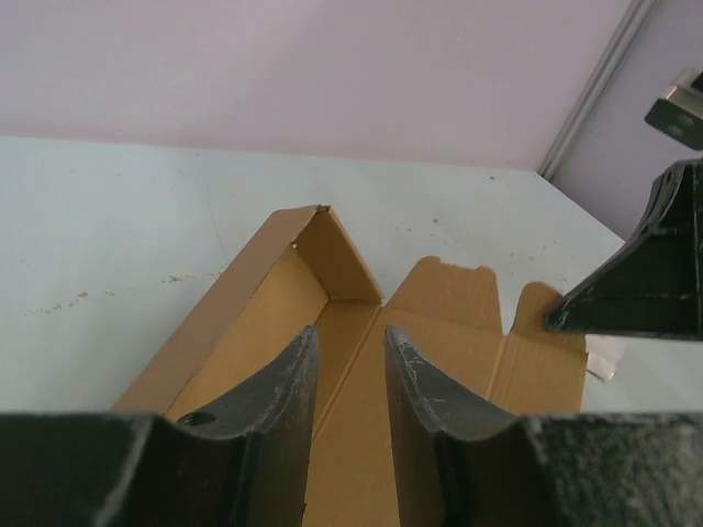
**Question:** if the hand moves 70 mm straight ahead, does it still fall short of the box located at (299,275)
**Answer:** Yes.

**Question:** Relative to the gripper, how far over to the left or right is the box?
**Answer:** 39 mm left.

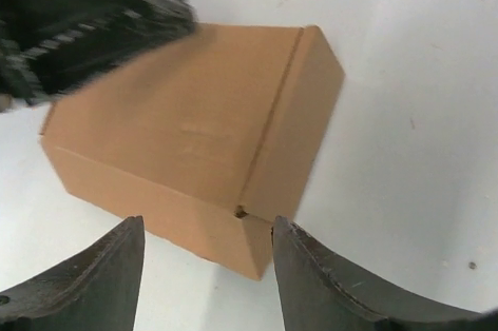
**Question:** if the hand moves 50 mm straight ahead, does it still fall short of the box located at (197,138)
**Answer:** Yes.

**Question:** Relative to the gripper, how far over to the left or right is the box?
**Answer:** 5 mm left.

